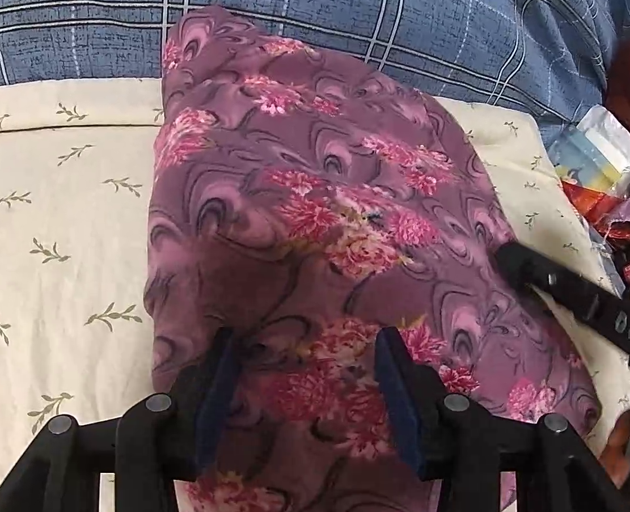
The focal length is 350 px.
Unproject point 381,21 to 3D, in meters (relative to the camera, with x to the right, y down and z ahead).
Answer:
(0.050, -0.171, 0.210)

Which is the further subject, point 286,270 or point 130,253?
point 130,253

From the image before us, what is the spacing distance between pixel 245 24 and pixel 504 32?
23.2 centimetres

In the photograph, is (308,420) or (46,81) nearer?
(308,420)

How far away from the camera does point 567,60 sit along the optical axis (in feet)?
0.88

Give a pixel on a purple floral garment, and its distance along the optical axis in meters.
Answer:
(314, 238), 0.127 meters

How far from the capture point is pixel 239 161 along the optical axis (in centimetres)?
13.9

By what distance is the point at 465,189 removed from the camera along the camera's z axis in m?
0.20

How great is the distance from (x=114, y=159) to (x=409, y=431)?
20.2cm

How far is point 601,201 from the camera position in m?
0.31

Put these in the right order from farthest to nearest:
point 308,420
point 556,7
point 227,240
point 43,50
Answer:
point 556,7
point 43,50
point 227,240
point 308,420

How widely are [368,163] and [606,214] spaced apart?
1.130 ft

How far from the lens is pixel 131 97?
20.4cm

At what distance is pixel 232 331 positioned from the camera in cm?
10.5

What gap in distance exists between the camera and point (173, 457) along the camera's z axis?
0.06 meters

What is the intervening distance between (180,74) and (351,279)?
0.503 feet

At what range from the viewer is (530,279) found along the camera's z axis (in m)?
0.16

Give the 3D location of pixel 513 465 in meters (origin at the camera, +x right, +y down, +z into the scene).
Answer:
(0.048, 0.051, 0.063)
